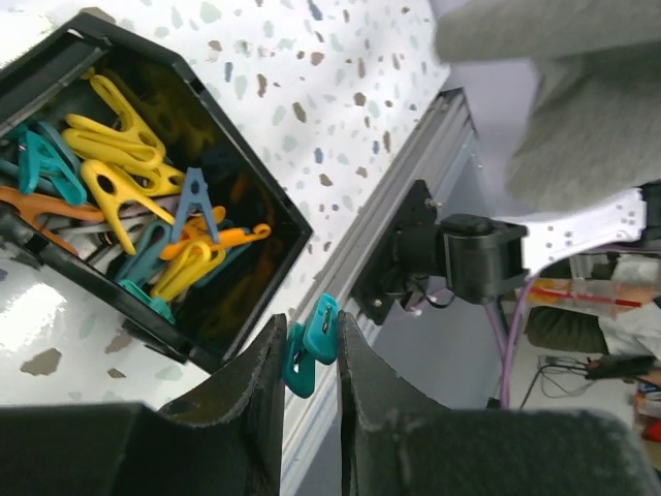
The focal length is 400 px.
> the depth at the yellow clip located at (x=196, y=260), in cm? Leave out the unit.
26.4
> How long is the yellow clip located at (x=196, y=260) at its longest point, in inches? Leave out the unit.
2.0
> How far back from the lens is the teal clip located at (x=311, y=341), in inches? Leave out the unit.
5.1
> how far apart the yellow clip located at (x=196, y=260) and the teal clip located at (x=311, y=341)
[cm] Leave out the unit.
16.0
